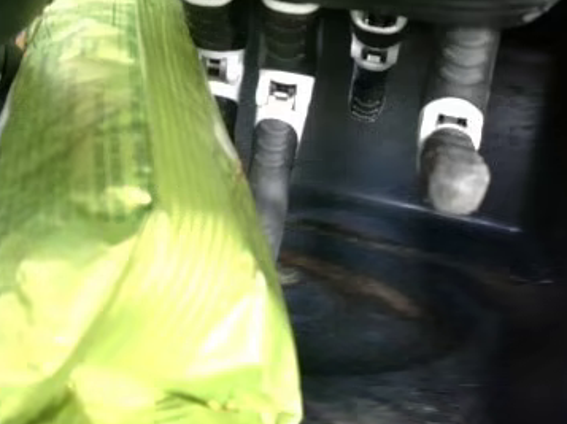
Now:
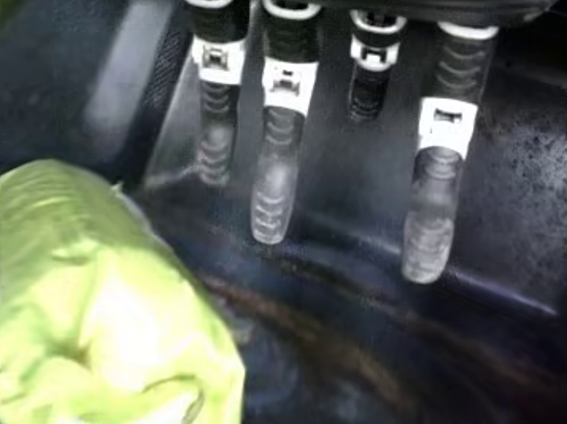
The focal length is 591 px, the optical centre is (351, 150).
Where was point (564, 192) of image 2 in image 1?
[510, 137]
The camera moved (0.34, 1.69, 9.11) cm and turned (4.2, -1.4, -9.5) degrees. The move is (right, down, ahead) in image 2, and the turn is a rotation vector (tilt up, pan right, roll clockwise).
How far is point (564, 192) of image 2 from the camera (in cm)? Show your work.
Same point in image 1: (510, 137)
Lens distortion: too large to triangulate
Estimated depth ≈ 30.5 cm
